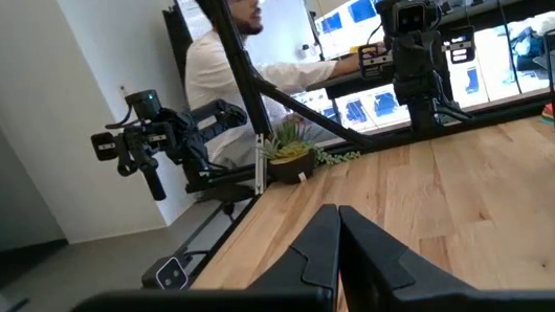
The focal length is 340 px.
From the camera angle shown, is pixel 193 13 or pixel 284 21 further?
pixel 284 21

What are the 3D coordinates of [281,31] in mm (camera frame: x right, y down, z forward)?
(36, -1014, 2797)

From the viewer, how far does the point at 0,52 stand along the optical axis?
2.482m

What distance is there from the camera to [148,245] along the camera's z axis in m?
2.511

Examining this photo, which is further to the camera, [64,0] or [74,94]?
[74,94]

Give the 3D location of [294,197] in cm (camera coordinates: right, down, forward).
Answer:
(3.5, 8.1, 66.3)

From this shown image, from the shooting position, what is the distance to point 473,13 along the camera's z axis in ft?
2.993

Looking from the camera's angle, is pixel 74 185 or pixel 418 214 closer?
pixel 418 214

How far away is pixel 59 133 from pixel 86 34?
2.536 ft

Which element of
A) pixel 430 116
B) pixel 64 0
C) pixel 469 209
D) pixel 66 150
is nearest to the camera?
pixel 469 209

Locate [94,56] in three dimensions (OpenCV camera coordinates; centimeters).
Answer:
(-122.5, -67.4, 239.5)

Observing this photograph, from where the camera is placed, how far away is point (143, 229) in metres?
2.777

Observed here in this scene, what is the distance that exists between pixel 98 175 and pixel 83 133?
33.4 cm

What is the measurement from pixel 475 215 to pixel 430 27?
336 millimetres

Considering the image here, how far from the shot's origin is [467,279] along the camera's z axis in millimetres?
316

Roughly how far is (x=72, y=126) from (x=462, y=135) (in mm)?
2670

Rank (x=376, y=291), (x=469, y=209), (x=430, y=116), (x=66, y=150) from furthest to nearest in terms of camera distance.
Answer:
(x=66, y=150)
(x=430, y=116)
(x=469, y=209)
(x=376, y=291)

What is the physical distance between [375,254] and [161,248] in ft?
8.264

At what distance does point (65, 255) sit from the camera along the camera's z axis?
2891 millimetres

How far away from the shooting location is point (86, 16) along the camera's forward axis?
2.377 metres

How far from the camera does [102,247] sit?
2792 millimetres

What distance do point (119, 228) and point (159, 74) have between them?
1270 millimetres

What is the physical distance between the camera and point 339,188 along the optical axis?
625 millimetres
